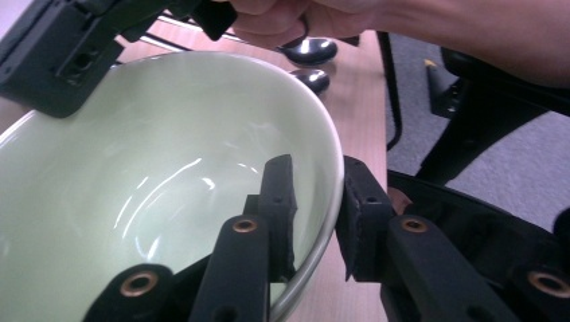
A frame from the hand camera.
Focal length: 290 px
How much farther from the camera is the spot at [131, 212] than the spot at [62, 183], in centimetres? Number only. 3.9
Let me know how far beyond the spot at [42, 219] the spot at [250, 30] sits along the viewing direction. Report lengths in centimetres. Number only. 5.5
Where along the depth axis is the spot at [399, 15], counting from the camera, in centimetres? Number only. 18.9
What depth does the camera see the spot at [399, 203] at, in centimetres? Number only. 35.4
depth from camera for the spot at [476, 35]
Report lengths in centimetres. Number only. 21.2
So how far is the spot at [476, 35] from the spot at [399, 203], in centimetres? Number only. 20.2
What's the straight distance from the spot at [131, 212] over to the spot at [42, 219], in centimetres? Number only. 4.9
